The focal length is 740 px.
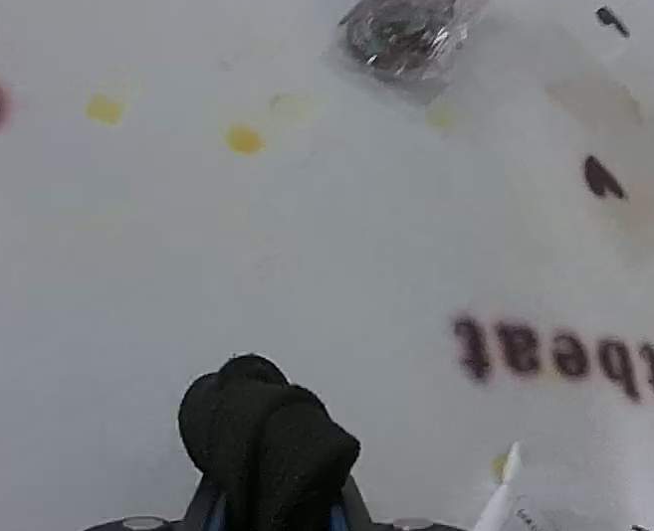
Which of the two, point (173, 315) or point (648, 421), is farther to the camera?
point (648, 421)

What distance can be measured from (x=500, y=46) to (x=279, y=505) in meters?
0.315

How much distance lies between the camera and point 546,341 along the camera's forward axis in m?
0.284

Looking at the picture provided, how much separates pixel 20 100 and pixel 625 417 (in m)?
0.260

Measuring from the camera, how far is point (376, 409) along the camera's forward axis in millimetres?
235

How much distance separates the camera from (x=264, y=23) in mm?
308

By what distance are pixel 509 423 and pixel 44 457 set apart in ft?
0.517

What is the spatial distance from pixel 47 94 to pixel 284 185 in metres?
0.091

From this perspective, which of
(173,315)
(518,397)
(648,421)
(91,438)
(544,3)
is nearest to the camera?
(91,438)

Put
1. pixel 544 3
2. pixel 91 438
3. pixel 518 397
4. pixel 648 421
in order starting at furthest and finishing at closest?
pixel 544 3 → pixel 648 421 → pixel 518 397 → pixel 91 438

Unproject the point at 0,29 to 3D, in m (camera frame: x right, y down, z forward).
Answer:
(-0.120, -0.090, 0.249)

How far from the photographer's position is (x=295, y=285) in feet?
0.807

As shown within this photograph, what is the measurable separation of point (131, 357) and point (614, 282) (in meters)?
0.219

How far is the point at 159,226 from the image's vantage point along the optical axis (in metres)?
0.236

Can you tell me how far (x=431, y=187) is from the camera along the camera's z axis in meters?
0.299

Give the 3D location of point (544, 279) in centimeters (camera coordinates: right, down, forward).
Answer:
(9.0, 0.5, 30.0)

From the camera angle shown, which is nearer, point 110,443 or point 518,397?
point 110,443

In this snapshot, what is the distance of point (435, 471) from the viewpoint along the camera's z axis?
0.232 m

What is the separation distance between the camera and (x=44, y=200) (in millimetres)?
222

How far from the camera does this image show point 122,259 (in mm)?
224

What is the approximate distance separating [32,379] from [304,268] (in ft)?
0.323

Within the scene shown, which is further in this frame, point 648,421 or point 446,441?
point 648,421

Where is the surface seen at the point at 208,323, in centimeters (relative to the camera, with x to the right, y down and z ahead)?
(-3.6, 1.8, 22.5)
